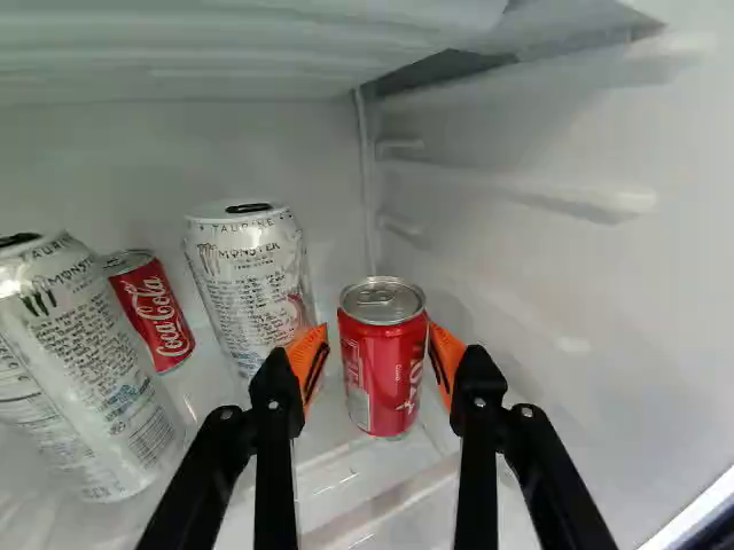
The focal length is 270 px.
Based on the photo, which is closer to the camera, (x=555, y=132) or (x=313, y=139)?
(x=555, y=132)

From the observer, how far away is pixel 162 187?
25.2cm

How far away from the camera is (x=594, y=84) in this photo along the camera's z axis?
12.8 cm

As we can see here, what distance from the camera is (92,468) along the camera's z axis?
0.140 metres

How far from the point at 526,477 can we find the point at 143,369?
0.667 feet

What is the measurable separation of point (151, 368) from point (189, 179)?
185 millimetres

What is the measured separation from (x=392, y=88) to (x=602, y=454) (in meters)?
0.342

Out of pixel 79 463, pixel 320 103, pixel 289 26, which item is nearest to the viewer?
pixel 289 26

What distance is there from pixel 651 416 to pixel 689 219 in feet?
0.329

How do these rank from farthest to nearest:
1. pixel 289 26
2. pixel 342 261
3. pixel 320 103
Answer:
1. pixel 342 261
2. pixel 320 103
3. pixel 289 26

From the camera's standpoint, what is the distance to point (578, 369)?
16.7cm

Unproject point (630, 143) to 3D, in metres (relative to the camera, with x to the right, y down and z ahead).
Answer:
(0.116, -0.066, 0.122)

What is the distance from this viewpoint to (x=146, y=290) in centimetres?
22.3

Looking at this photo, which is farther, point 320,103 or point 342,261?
point 342,261

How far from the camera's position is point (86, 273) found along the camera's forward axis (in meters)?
0.126

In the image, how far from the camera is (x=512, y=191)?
0.594 ft

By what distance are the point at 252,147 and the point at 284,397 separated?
258 millimetres

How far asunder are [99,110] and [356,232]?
0.257 m

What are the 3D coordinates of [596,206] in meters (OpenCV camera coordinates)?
(0.114, -0.042, 0.140)

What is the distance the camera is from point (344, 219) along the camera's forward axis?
13.69 inches

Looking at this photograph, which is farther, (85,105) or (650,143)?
(85,105)

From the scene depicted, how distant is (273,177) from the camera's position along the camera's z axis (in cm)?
29.3

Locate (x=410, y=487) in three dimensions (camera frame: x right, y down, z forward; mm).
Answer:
(20, 121, 165)
